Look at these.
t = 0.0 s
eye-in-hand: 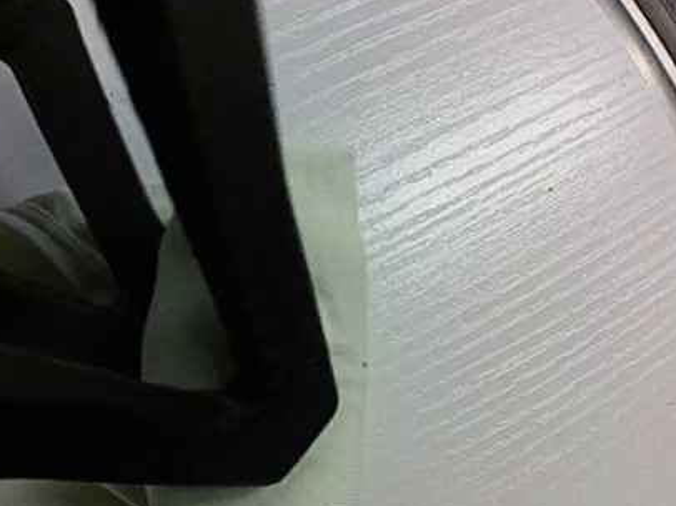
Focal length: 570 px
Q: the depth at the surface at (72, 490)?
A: About 9.8 centimetres from the camera.
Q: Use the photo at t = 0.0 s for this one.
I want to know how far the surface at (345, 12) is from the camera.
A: Looks like 11.5 centimetres.
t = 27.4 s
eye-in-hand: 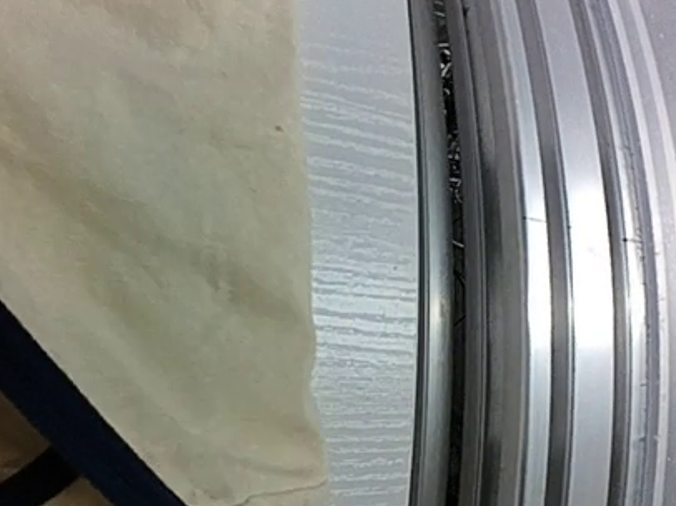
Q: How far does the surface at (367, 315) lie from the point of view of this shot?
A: The camera is 14.3 centimetres from the surface at (367, 315).
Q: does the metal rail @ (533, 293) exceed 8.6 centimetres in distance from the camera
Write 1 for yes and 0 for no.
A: 1
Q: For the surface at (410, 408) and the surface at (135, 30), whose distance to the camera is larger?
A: The surface at (410, 408) lies farther out.
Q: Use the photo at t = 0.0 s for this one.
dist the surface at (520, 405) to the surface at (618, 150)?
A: Straight line: 5.9 centimetres.
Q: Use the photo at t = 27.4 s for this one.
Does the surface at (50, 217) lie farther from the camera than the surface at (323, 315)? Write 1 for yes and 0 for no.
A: 0
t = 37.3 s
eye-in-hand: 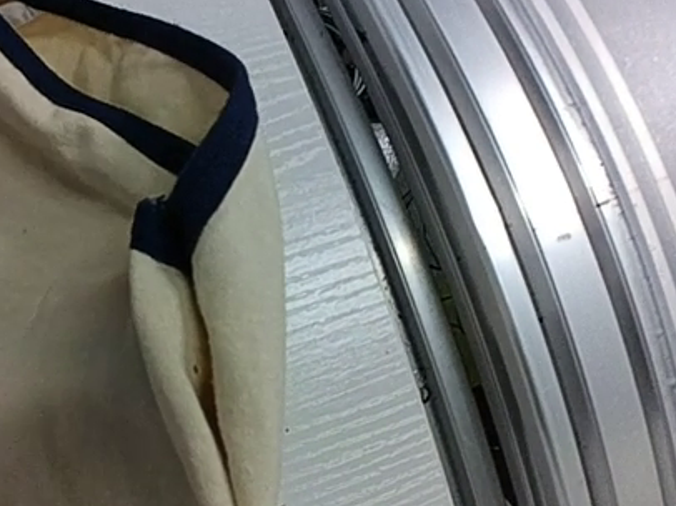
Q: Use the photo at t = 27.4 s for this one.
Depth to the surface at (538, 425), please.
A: 14.8 centimetres or so.
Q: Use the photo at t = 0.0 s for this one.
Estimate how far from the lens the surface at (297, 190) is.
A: I'd estimate 10.7 centimetres.
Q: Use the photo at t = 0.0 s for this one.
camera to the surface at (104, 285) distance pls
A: Approximately 10.1 centimetres.
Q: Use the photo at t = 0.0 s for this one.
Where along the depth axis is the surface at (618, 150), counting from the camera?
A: It's 11.5 centimetres away.
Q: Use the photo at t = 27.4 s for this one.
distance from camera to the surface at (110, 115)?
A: Estimated at 11.7 centimetres.
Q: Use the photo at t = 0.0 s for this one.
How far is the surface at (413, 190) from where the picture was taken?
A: The camera is 11.1 centimetres from the surface at (413, 190).
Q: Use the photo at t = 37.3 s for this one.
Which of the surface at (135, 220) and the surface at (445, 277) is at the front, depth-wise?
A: That would be the surface at (135, 220).
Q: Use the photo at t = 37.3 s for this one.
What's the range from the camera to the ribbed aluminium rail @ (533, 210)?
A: About 16.6 centimetres.
